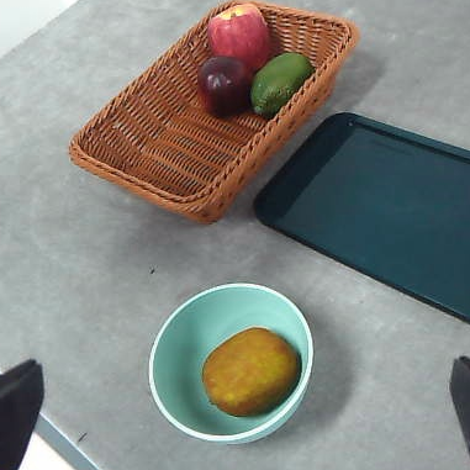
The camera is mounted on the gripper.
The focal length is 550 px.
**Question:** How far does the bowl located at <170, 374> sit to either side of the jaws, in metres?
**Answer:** Left: 0.057 metres.

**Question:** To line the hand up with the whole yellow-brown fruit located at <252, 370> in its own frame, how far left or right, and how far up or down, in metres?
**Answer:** Right: 0.004 metres, down: 0.155 metres.

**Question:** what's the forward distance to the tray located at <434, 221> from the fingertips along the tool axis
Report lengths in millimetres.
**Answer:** 356 millimetres.

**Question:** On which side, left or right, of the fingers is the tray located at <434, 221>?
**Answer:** Right.

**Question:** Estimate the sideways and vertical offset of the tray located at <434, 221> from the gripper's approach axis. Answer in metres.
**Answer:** Right: 0.164 metres, down: 0.087 metres.

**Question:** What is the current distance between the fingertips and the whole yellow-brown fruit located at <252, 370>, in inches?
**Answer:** 10.9 inches.

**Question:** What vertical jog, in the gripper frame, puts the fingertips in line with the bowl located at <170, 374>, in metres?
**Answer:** Down: 0.169 metres.

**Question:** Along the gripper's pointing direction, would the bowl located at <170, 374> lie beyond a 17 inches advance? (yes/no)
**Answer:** No.

